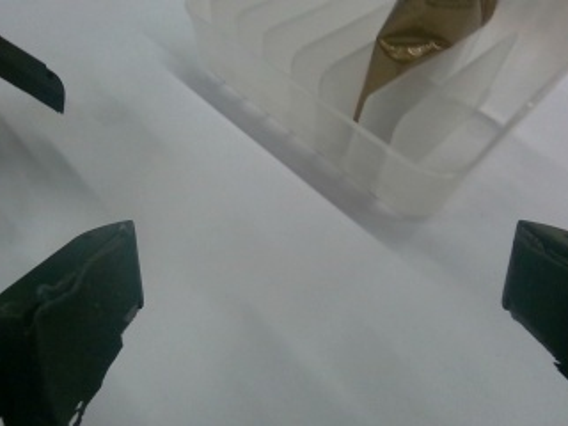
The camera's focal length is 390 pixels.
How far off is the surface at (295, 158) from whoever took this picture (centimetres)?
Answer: 25.6 centimetres
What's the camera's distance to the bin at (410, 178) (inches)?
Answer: 7.7 inches
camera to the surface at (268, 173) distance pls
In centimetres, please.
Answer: 24.9 centimetres
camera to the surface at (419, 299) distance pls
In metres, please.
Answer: 0.204 metres
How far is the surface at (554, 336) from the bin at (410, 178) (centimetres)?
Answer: 12.9 centimetres
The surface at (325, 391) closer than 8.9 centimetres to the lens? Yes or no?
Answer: no
